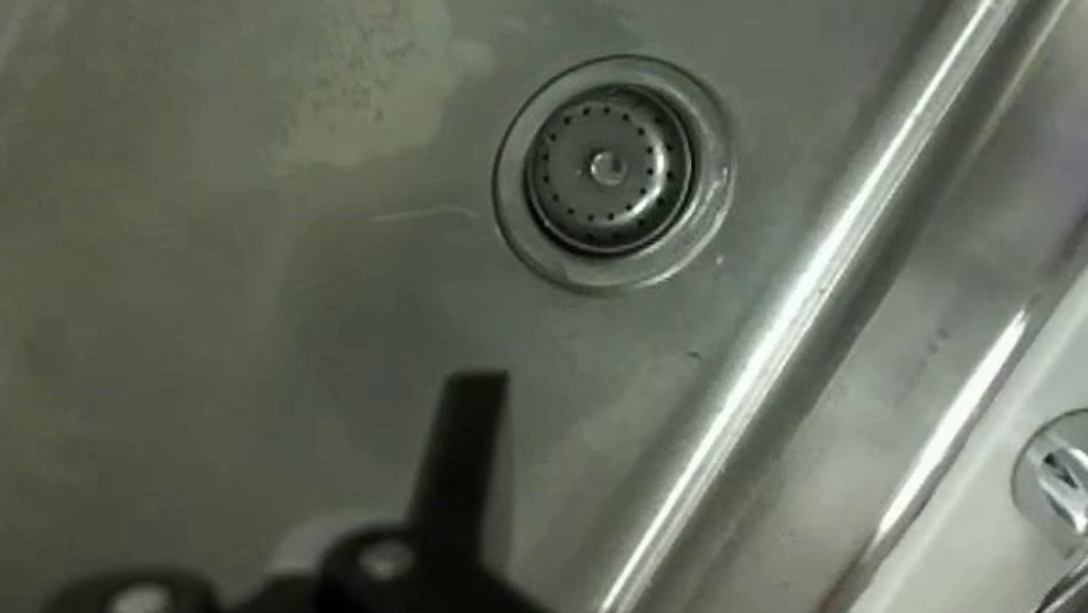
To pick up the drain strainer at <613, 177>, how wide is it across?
roughly 11.2 centimetres

